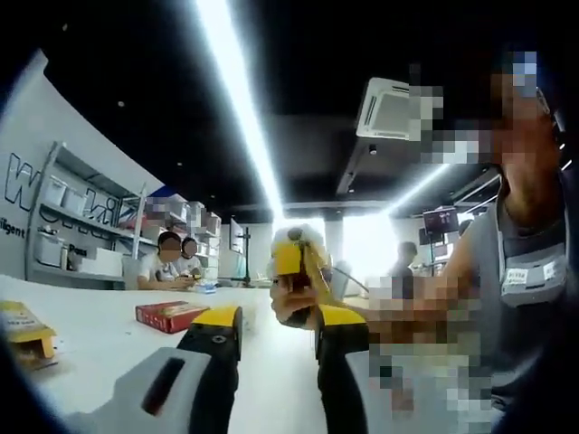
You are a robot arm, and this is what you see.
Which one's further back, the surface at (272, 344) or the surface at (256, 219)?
In terms of distance to the camera, between the surface at (272, 344) and the surface at (256, 219) the larger belongs to the surface at (256, 219).
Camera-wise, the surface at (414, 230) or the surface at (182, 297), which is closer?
When the surface at (414, 230) and the surface at (182, 297) are compared by distance to the camera, the closer is the surface at (182, 297).
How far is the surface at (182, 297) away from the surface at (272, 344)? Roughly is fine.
The direct distance between the surface at (182, 297) and the surface at (272, 344) works out to 0.9 metres.
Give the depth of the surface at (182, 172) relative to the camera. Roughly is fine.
Measured from the camera, the surface at (182, 172) is 3.1 metres away.
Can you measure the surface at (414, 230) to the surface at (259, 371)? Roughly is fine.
The surface at (414, 230) and the surface at (259, 371) are 6.0 metres apart.
